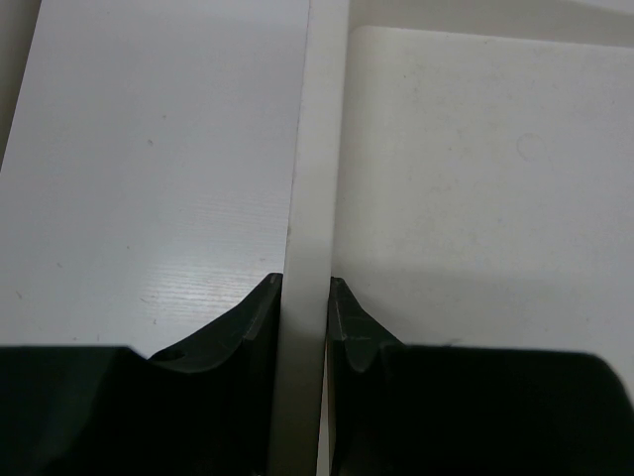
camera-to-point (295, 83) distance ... 437 mm
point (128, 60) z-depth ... 439 mm
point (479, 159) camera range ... 167 mm
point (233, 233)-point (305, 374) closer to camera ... Point (305, 374)
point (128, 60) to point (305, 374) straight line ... 457 mm
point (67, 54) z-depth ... 440 mm
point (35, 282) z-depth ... 393 mm
